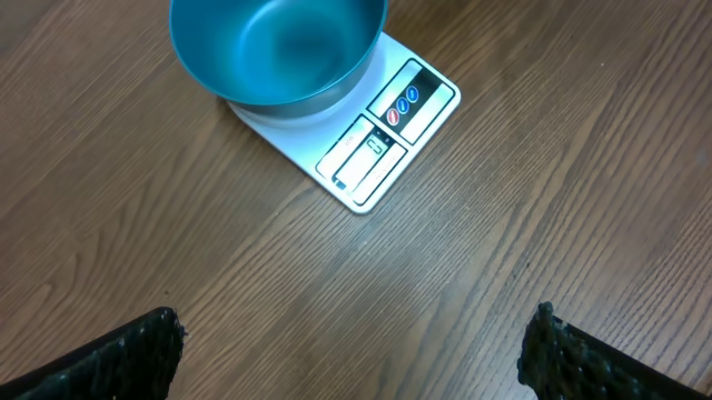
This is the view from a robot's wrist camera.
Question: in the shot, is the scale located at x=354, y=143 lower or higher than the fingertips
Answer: higher

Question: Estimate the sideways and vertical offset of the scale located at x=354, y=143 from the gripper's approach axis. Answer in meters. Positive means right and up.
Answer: (-0.003, -0.025)

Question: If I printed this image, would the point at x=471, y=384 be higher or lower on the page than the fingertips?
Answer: lower

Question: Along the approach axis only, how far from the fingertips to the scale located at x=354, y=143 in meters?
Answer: 0.246

